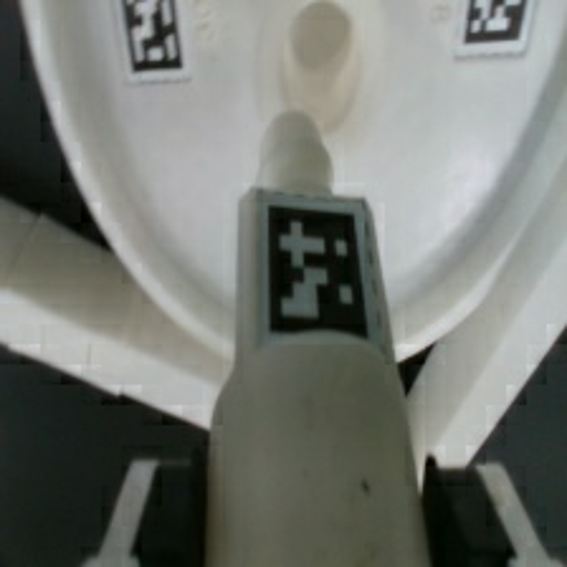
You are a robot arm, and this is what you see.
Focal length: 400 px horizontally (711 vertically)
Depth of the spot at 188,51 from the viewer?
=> It's roughly 0.152 meters from the lens.
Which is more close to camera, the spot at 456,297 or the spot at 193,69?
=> It's the spot at 193,69.
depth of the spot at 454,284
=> Maybe 0.182 meters.
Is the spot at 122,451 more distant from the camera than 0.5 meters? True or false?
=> False.
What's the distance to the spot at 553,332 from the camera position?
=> Around 0.168 meters.
